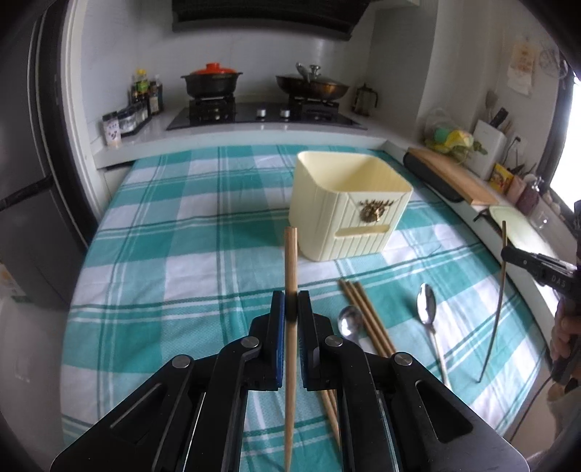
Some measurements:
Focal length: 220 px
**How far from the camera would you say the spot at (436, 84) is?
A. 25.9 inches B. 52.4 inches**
A

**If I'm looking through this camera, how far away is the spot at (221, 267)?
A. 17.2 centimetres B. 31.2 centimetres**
B

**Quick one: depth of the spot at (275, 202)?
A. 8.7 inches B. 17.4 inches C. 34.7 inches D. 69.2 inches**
B

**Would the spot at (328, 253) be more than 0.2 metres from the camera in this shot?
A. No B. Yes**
B

